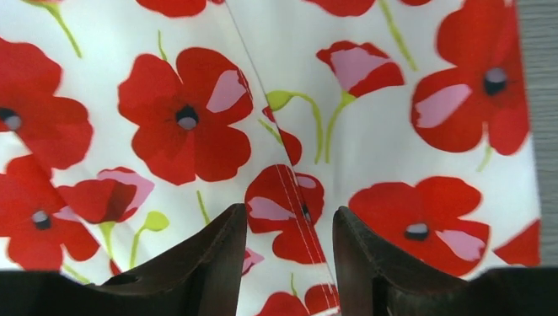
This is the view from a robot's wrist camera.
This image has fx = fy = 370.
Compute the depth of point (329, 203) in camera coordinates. about 0.159 m
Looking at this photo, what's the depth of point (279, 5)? about 0.136 m
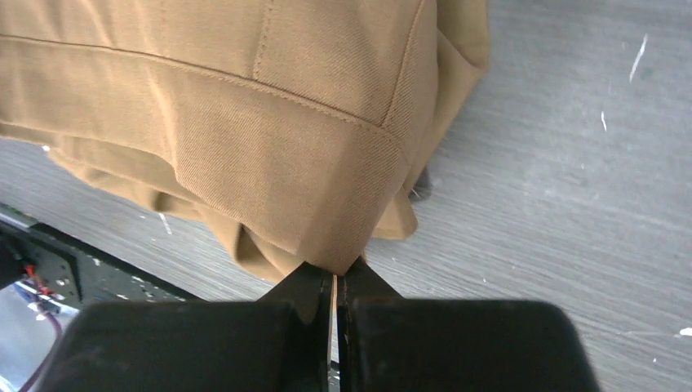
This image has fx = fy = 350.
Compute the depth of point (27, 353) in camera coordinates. about 0.579 m
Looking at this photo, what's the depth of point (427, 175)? about 0.200 m
